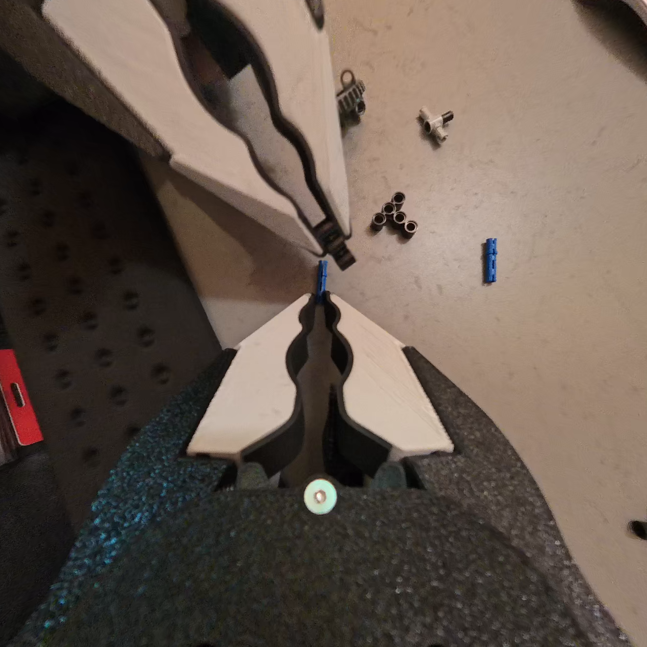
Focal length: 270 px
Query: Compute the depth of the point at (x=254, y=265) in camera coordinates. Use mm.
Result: Looks like 160 mm.
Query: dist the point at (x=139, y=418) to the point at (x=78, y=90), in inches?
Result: Estimated: 5.0 in.
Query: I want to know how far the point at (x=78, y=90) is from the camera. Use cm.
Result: Its depth is about 7.8 cm.
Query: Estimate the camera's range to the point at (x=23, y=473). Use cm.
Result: It's 13.3 cm away.
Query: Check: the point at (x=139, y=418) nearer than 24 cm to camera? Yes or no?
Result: yes
